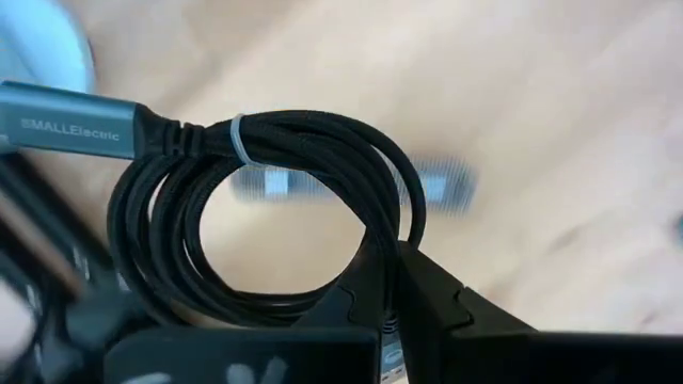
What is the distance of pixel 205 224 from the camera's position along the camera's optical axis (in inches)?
9.92

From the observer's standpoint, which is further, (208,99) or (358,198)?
(208,99)

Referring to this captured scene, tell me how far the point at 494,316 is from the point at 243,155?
7.2 centimetres

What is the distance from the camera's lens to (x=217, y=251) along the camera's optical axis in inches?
10.07

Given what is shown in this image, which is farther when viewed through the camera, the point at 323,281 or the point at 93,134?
the point at 323,281

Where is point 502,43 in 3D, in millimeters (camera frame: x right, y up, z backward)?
(98, 95, -213)

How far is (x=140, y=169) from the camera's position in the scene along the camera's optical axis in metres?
0.096

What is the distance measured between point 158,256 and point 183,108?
0.544ft

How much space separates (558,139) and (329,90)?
5.96 inches

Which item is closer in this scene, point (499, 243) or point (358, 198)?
point (358, 198)

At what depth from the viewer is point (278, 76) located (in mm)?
227

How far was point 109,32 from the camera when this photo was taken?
0.230 m

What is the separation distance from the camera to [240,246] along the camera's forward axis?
0.832ft

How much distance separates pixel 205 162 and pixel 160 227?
23mm

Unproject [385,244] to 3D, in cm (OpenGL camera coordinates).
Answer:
(1.1, -1.3, -9.5)

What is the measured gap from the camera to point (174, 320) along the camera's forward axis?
0.114 metres

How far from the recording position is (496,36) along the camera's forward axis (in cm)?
21.2
